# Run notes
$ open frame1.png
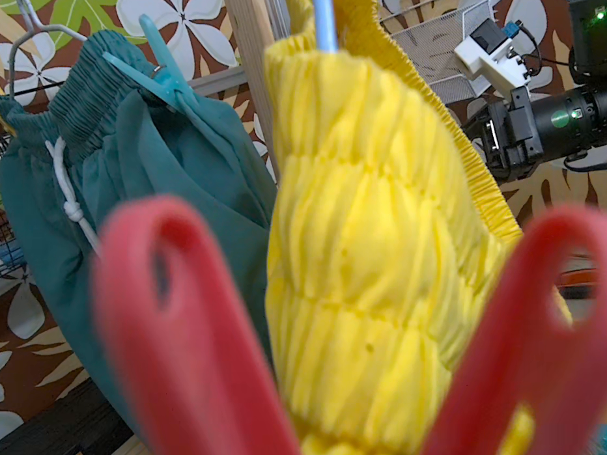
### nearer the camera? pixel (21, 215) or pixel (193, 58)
pixel (21, 215)

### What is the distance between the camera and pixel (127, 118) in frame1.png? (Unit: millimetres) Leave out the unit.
274

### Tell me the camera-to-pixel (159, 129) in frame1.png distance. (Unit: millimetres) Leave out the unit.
274

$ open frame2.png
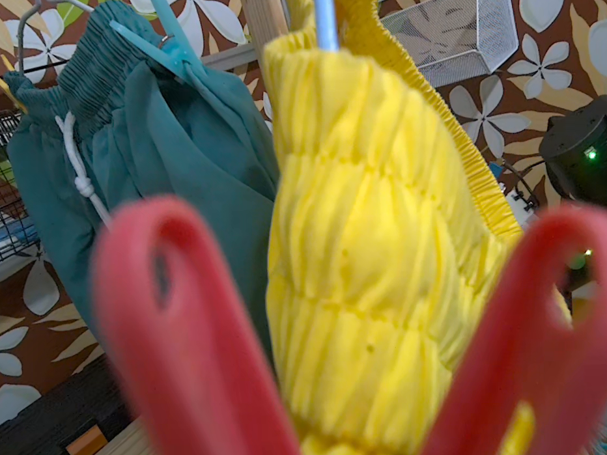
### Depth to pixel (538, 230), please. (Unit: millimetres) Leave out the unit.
64

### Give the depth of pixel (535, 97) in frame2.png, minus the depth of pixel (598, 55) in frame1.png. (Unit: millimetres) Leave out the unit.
349

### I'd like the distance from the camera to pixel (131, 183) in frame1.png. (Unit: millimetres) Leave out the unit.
295

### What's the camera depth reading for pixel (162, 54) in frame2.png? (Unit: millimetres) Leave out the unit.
230

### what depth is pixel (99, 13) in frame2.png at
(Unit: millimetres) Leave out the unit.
264

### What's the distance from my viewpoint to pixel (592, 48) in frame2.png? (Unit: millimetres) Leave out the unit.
612

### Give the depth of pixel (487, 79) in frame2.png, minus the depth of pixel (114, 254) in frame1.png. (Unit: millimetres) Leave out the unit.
674

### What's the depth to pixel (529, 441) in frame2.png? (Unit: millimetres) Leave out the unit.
59

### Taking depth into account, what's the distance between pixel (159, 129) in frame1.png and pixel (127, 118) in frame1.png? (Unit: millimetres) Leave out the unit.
19

